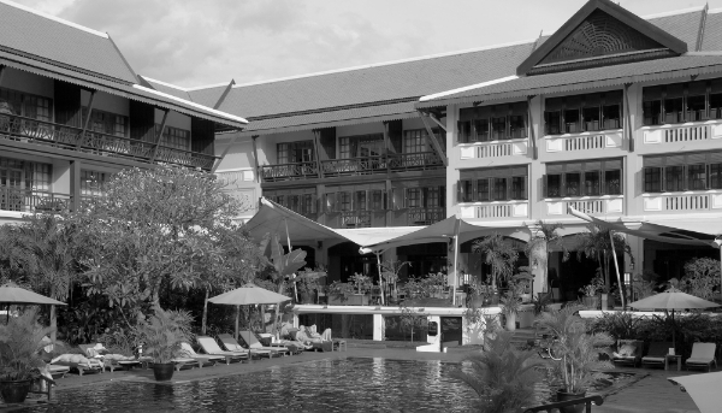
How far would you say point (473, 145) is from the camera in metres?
33.4

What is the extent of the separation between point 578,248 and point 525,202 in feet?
15.4

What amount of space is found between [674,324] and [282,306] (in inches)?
483

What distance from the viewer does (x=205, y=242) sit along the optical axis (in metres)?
22.7

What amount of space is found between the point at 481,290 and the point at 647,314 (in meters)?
5.21

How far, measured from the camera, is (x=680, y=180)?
95.7 ft

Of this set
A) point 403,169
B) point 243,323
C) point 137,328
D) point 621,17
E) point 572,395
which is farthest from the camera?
point 403,169

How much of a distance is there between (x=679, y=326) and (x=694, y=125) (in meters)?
10.2

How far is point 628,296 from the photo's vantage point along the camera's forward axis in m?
26.3

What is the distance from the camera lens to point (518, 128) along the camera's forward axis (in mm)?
32562

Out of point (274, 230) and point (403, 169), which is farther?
point (403, 169)

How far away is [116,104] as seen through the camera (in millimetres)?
32812

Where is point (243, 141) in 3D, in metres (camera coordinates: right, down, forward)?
(-5.53, -3.06, 41.19)

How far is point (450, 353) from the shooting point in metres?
24.4

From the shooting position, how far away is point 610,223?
23.5m

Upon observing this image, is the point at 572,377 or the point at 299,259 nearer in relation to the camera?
the point at 572,377

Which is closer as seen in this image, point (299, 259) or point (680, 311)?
point (680, 311)

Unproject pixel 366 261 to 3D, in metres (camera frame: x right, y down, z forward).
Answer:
(0.24, 2.43, 38.44)

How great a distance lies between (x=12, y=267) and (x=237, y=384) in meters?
7.12

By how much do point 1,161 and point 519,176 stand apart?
18050 mm

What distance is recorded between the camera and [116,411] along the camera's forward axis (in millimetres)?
14797

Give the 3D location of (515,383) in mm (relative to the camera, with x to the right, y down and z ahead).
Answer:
(1959, 2242, 11078)

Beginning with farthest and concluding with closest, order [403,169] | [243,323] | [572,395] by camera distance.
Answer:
[403,169] → [243,323] → [572,395]
